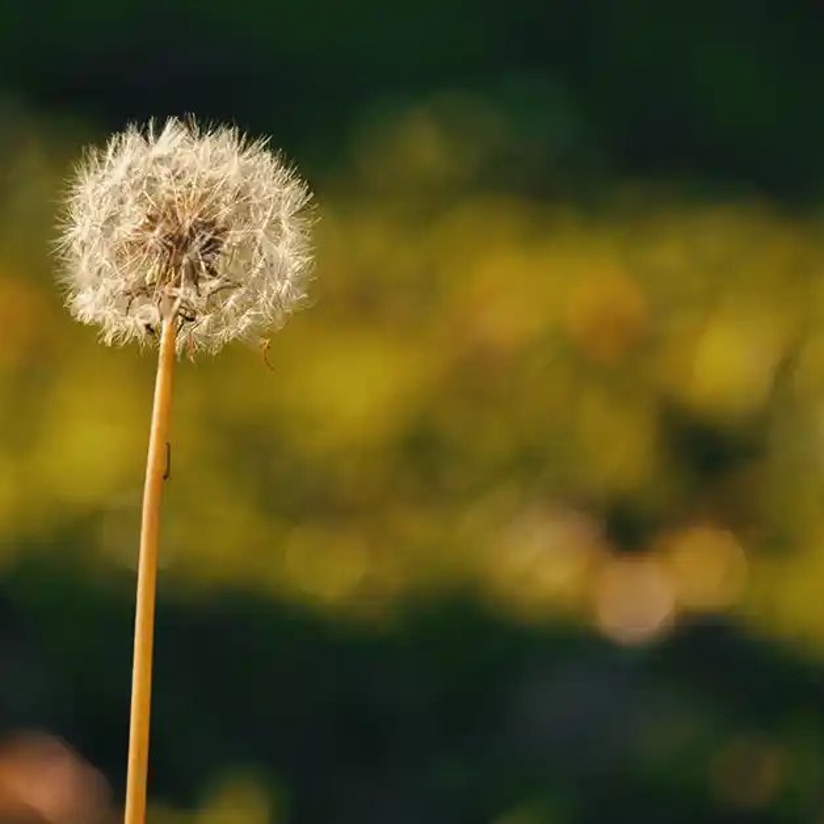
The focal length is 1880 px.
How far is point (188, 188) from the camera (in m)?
0.30
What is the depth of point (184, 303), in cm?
29.2
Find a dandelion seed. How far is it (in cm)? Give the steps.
Location: (184, 235)
Opposite edges: (62, 235), (307, 238)
Span in the image = √((307 − 62)² + (238 − 235)²) = 245 px
True span ≈ 4.0 cm
Depth = focal length × true span / span in the image = 1880 × 4.0 / 245 = 30.7 cm
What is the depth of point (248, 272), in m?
0.30
